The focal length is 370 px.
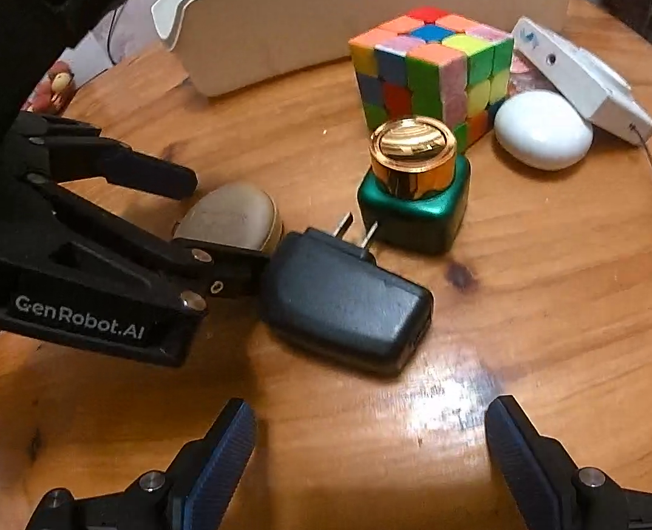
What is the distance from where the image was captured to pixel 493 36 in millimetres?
130

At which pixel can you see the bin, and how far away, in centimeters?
(356, 8), 20.0 centimeters

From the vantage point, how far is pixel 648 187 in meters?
0.124

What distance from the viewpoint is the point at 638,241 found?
0.370ft

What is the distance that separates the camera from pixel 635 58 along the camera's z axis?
0.587 ft

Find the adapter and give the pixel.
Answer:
(349, 306)

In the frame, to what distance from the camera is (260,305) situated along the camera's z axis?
0.400 feet

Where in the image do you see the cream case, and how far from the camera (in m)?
[231,215], 0.149 m

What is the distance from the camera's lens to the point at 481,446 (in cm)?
9.5

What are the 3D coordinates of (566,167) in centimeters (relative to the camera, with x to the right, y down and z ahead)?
(10.5, -4.7, 13.8)

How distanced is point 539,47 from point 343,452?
215mm

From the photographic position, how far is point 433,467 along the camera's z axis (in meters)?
0.096

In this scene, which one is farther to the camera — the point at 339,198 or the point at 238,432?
the point at 339,198

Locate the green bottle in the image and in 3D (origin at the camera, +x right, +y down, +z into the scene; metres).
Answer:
(416, 197), at (0.030, -0.023, 0.121)

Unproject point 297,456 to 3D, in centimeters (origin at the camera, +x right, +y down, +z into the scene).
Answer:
(-1.0, 6.0, 10.7)

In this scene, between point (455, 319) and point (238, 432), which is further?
point (455, 319)

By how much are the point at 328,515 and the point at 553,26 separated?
1.094 ft

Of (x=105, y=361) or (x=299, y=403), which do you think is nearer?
(x=299, y=403)

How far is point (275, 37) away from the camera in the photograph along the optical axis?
8.31 inches

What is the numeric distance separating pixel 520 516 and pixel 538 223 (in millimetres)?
106

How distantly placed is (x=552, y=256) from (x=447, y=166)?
2.07 inches
